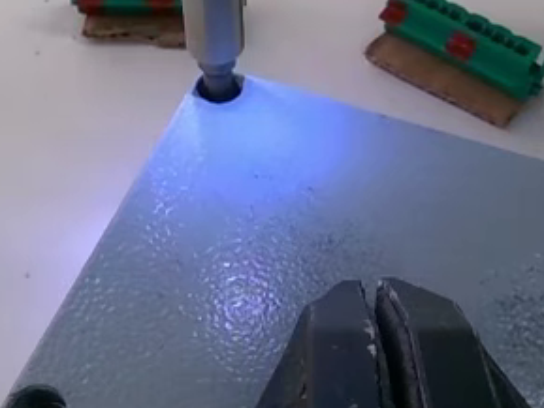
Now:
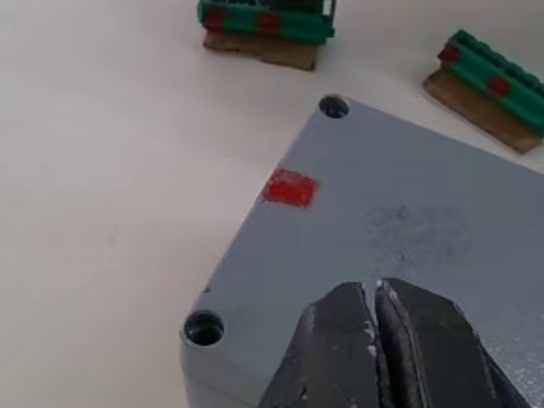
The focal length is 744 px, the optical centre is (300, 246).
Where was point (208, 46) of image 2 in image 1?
[87, 34]
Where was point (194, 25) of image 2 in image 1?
[67, 9]
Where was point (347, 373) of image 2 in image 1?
on the gripper
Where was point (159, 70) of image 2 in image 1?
[25, 73]
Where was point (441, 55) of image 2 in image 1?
[384, 15]
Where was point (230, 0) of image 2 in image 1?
out of view
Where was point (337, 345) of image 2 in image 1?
on the gripper
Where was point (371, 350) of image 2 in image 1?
on the gripper
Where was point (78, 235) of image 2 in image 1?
out of view
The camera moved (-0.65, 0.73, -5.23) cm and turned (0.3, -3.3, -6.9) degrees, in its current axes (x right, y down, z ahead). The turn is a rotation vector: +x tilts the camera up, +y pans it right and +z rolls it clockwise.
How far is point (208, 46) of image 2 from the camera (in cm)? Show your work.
Same point in image 1: (87, 34)
Lens distortion: small
Without the rotation = (87, 34) rotated by (-0.3, 3.3, 6.9) degrees = (159, 20)
Shift in x = 159 - 208 = -49 px
Pixels from centre = 159 - 300 = -141 px
Depth = (focal length × move right - pixels from centre × move ahead) / shift = (744 × (-0.65) - (-141) × (-5.23)) / (-49) = (-483.6 - 737.43) / (-49) = -1221.03 / (-49) = 24.9 cm
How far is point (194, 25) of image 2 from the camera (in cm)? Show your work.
Same point in image 1: (67, 9)
Lens distortion: small
Without the rotation = (67, 9) rotated by (-0.3, 3.3, 6.9) degrees = (143, -6)
Shift in x = 143 - 194 = -51 px
Pixels from centre = 143 - 300 = -157 px
Depth = (focal length × move right - pixels from centre × move ahead) / shift = (744 × (-0.65) - (-157) × (-5.23)) / (-51) = (-483.6 - 821.11) / (-51) = -1304.71 / (-51) = 25.6 cm
